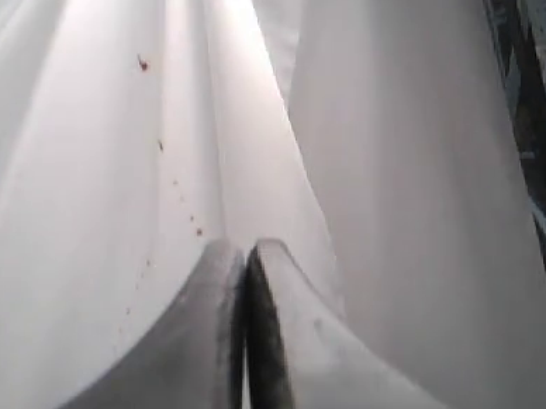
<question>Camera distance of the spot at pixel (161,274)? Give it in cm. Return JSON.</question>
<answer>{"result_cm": 89.1}</answer>
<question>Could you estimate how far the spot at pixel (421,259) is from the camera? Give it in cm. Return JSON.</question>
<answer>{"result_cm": 94.7}</answer>
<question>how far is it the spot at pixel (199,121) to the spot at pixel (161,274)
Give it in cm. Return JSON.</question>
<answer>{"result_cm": 20.2}</answer>
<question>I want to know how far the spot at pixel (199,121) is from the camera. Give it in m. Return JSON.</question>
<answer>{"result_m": 0.868}</answer>
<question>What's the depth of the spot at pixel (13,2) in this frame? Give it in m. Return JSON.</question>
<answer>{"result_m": 0.843}</answer>
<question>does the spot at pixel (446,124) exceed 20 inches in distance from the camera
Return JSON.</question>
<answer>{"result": true}</answer>
